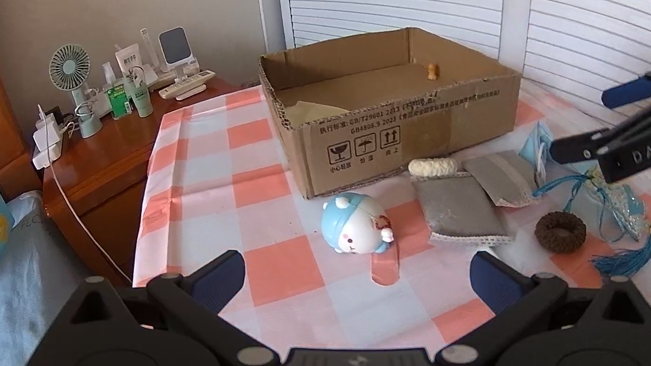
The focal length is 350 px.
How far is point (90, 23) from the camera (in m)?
0.629
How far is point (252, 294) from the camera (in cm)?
23.2
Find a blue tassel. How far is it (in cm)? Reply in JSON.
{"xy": [626, 263], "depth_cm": 20.5}
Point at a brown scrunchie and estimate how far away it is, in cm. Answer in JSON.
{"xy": [559, 232], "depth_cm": 24.2}
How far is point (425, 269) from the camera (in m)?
0.241
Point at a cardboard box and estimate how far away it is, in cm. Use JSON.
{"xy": [401, 116], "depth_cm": 29.4}
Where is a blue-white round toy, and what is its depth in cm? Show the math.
Location: (355, 223)
Opposite edges: (321, 223), (389, 223)
Size in pixels = 389 - 321 = 68 px
True size ~ 4.8 cm
Distance = focal length * true size / size in pixels = 350 * 4.8 / 68 = 24.7 cm
